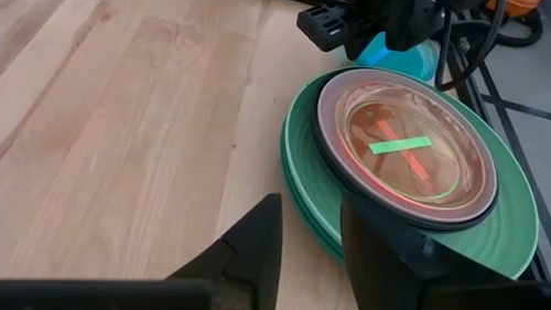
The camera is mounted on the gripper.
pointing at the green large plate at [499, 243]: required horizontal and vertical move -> 18.6 cm to the right and 13.3 cm down
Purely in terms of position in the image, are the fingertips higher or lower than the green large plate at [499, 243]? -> higher
